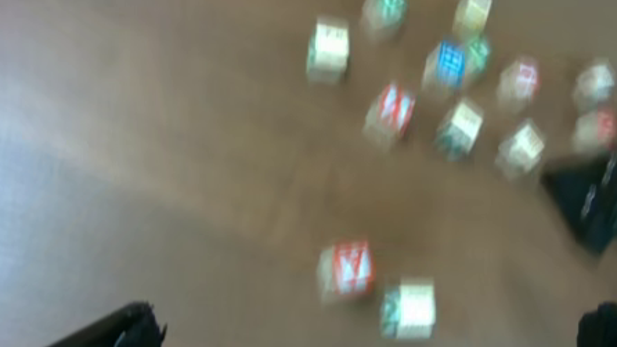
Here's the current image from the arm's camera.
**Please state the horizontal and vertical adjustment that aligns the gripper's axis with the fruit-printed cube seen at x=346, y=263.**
left: 2.2 centimeters, down: 13.5 centimeters

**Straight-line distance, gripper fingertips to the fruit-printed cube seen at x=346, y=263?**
about 23.8 centimeters

